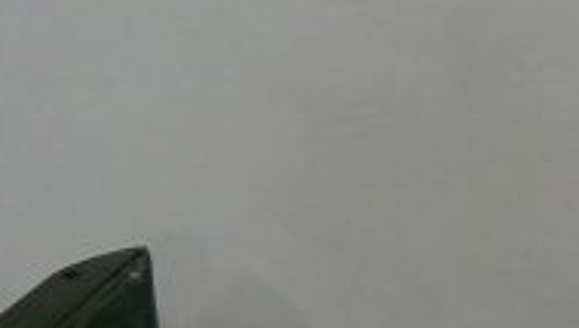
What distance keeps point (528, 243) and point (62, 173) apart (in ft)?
0.273

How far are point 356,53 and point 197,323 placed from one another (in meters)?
0.060

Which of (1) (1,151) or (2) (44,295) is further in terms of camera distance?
(1) (1,151)

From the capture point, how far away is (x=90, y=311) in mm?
74

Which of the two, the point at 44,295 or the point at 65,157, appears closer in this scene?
the point at 44,295

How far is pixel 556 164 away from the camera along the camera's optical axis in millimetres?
113

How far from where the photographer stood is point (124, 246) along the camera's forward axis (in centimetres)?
11.8

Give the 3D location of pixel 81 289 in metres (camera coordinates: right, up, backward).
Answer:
(-0.023, -0.014, -0.077)

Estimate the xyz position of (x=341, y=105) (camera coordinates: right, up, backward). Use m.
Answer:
(0.010, 0.011, -0.127)

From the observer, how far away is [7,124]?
5.34 inches

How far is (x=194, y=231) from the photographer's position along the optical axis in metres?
0.117

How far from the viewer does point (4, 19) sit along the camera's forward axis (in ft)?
0.493

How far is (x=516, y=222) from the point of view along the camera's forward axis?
0.355ft

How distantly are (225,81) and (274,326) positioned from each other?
0.051 metres

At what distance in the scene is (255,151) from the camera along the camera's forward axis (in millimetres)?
124

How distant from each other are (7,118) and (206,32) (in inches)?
1.59

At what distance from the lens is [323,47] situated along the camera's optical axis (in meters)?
0.135

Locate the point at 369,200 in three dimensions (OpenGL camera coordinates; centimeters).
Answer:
(1.4, -0.6, -11.5)

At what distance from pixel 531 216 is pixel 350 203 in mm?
31
